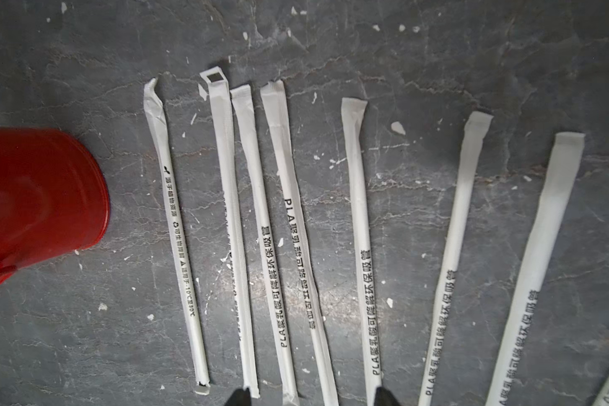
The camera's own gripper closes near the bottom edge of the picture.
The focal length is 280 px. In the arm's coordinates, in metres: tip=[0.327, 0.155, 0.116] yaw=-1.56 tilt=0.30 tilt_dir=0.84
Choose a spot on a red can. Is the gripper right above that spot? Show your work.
Red can: at (18, 199)
Going straight down, the gripper lands at: (351, 277)
Error right in the image ≈ -0.197 m
Error up in the image ≈ 0.051 m
Image right, in the arm's axes = (cos(yaw), sin(yaw)) = (cos(-1.56), sin(-1.56)) = (0.011, -1.000)
Image up, in the arm's axes = (-sin(yaw), cos(yaw)) = (1.000, 0.011)
Move = error right * image right + error up * image up = -0.197 * (0.011, -1.000) + 0.051 * (1.000, 0.011) = (0.049, 0.198) m
New position = tip + move = (0.327, 0.155) + (0.049, 0.198) = (0.376, 0.353) m
Length of the move = sqrt(0.049^2 + 0.198^2) = 0.204 m
Lined up (within 0.02 m)? 0.204 >= 0.02, so no
